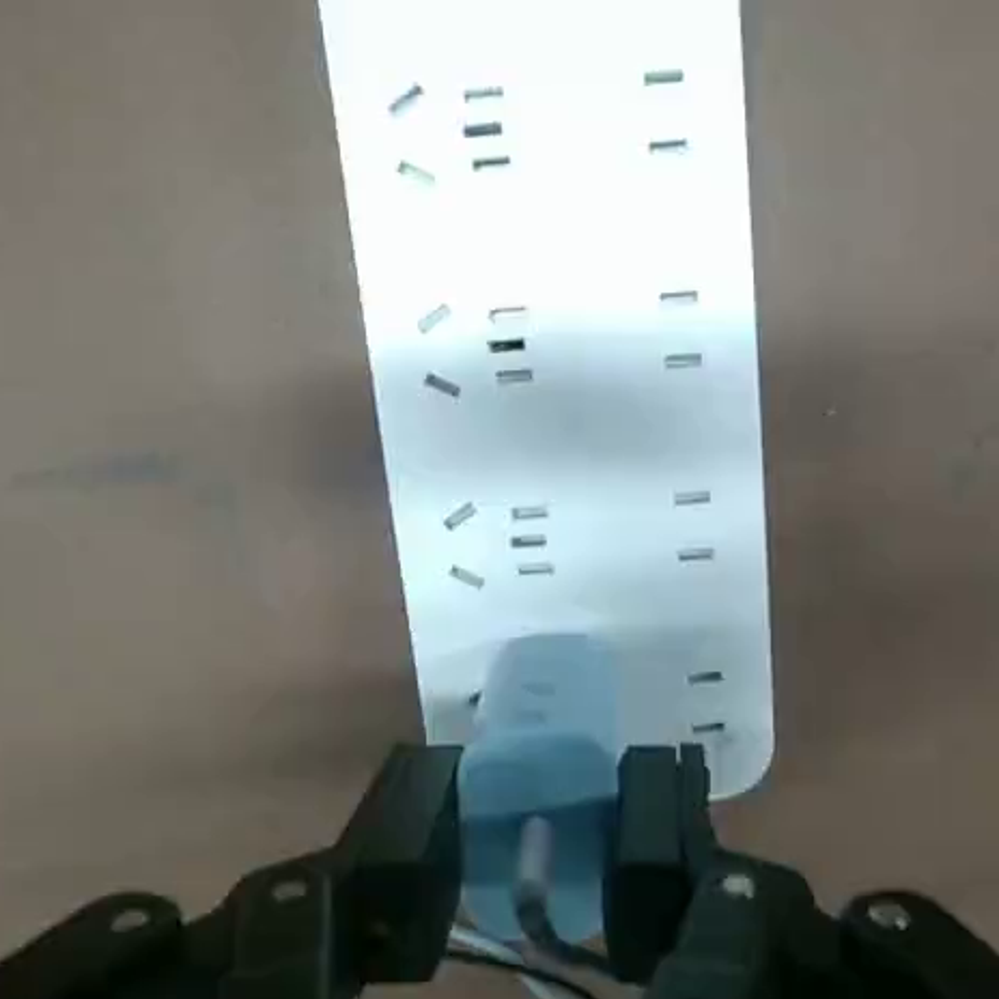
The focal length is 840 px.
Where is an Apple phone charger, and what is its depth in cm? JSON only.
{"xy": [541, 761], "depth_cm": 13.3}
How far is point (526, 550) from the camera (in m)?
0.181
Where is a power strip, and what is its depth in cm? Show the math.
Pixel: (550, 326)
Opposite edges: (378, 411), (759, 387)
Span in the image = √((759 − 378)² + (411 − 387)²) = 382 px
Actual span ≈ 8.0 cm
Depth = focal length × actual span ÷ span in the image = 840 × 8.0 ÷ 382 = 17.6 cm
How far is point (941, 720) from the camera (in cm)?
21.8
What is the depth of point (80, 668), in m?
0.209
